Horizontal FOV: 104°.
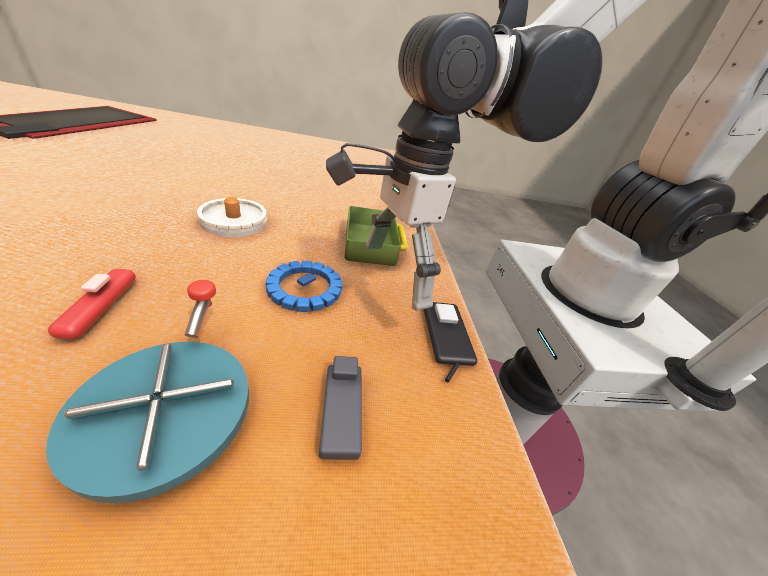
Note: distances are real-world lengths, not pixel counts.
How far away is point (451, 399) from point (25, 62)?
431.8 centimetres

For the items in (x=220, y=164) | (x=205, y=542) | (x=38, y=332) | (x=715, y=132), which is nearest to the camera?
(x=205, y=542)

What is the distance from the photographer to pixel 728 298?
2285 millimetres

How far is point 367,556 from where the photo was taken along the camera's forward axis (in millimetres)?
239

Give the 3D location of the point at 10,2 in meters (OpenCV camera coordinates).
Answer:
(-2.883, -2.204, 2.329)

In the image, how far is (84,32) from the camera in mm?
2460

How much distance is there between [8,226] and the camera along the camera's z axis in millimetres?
469

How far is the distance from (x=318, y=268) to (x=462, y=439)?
0.33 m

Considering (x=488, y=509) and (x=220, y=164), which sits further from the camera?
(x=220, y=164)

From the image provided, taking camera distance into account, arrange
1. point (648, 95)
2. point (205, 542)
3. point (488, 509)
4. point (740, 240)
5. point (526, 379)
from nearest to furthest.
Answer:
point (205, 542)
point (488, 509)
point (526, 379)
point (740, 240)
point (648, 95)

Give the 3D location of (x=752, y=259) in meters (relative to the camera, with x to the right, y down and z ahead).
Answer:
(2.656, -0.205, 2.174)

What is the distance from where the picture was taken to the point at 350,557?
0.776ft

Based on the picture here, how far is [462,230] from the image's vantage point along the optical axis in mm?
2558

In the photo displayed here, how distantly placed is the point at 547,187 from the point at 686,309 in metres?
1.92

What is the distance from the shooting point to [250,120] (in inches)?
114.91

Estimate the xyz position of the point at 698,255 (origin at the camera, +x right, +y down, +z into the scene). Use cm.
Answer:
(261.0, -27.0, 250.4)

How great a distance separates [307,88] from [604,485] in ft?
11.19

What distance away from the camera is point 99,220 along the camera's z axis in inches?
20.56

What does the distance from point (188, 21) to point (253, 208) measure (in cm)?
302.1

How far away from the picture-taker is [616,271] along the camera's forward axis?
489 mm

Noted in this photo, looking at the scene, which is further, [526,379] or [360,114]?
[360,114]

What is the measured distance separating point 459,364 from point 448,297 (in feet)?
0.49

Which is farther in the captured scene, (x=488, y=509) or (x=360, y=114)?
(x=360, y=114)
